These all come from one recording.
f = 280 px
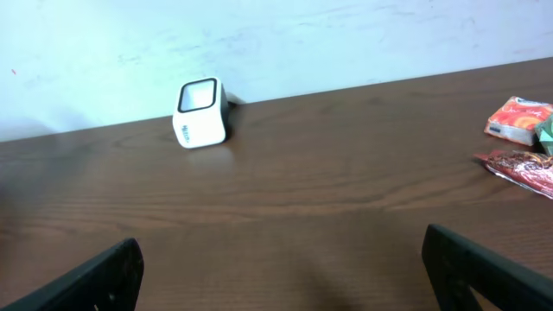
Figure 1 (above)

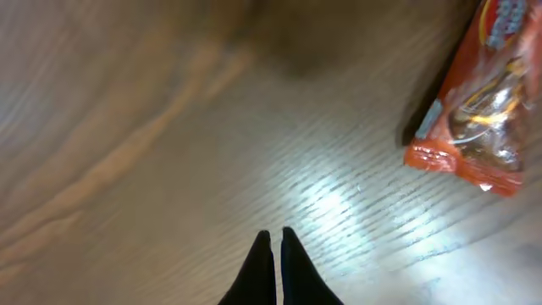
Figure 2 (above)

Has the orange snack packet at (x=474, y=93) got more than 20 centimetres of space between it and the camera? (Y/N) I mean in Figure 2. N
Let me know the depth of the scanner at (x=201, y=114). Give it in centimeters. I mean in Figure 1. Approximately 47.1 centimetres.
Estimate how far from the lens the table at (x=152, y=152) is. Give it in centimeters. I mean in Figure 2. 18.6 centimetres.
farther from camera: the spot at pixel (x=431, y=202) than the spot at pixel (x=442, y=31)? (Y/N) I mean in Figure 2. Y
